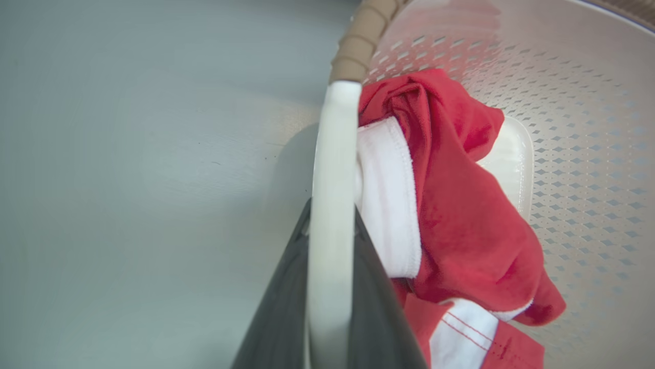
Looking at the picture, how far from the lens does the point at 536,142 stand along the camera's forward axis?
0.26 m
